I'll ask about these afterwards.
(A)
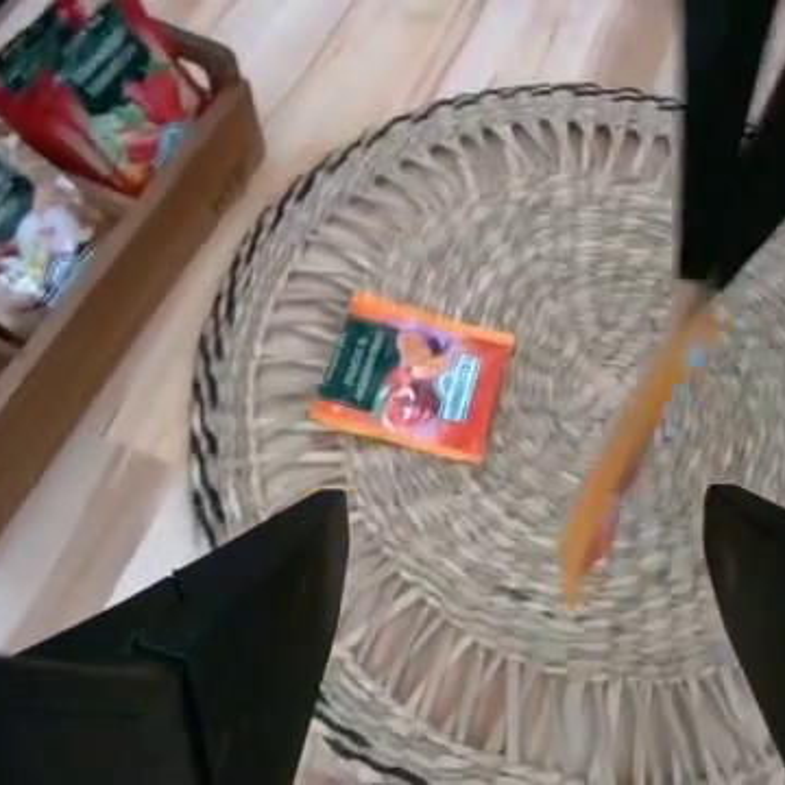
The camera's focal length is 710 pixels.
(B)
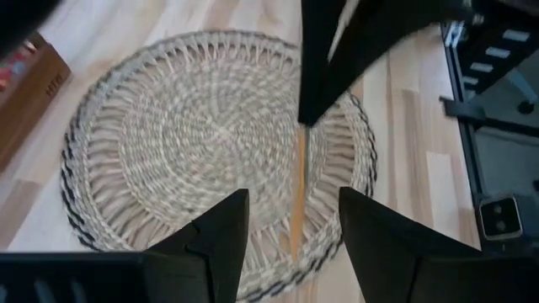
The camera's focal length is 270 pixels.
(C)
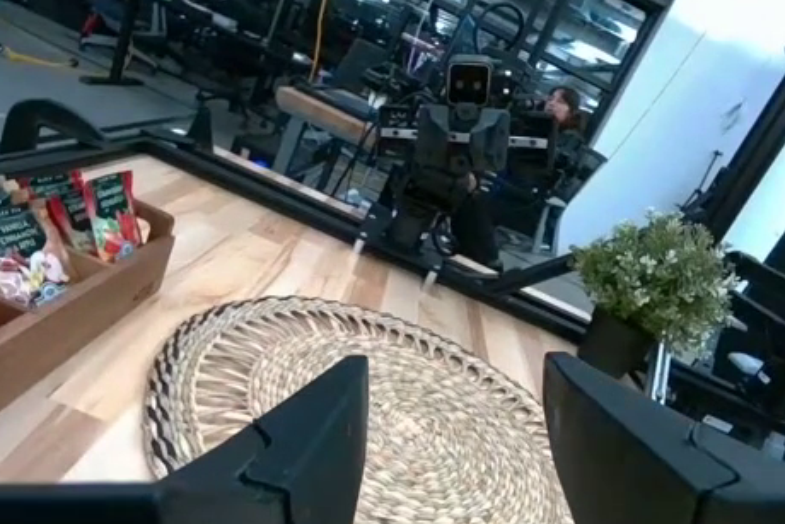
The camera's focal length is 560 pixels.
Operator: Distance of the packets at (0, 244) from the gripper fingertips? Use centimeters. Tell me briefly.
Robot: About 30 cm.
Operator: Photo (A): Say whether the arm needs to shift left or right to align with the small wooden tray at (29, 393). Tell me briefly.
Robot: The answer is left.
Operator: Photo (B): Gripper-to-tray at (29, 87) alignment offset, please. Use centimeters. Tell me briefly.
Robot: 28 cm left and 2 cm up, roughly.
